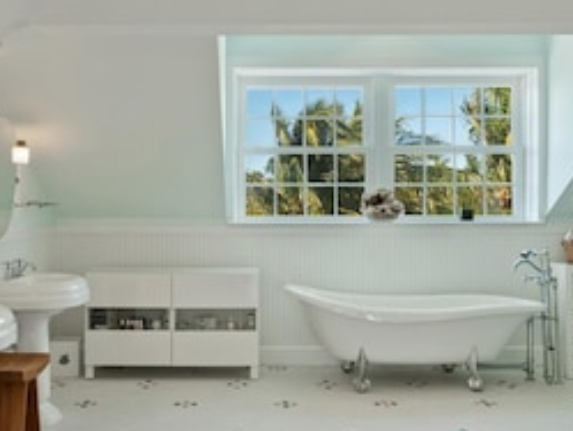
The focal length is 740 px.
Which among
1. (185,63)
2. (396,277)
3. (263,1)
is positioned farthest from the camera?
(396,277)

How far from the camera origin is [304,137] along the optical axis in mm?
5610

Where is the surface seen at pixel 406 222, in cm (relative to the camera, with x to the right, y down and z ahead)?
(86, 5, 547)

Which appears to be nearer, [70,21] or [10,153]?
[70,21]

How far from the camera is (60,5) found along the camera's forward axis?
10.2 ft

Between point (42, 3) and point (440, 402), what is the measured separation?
10.2ft

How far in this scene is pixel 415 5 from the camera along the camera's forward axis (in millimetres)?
3205

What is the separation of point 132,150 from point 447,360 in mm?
2442

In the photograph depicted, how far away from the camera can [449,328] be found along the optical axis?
183 inches

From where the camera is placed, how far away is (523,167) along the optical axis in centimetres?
569

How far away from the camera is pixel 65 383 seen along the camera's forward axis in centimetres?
486

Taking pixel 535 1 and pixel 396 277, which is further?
pixel 396 277

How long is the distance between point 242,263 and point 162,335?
2.67 ft

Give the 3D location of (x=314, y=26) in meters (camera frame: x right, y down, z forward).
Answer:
(0.12, -0.83, 3.31)

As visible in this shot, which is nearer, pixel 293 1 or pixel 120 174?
pixel 293 1

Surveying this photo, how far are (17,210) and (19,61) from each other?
96 cm

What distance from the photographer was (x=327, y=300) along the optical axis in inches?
188

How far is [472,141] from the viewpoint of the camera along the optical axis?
18.6ft

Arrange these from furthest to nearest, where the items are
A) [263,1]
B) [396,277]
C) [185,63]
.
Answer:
[396,277]
[185,63]
[263,1]

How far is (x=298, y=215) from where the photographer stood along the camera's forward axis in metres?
5.63

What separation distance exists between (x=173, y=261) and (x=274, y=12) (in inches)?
104

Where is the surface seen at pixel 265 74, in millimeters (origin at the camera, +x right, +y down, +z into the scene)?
(-161, -1033, 5501)

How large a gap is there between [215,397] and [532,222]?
8.63 feet
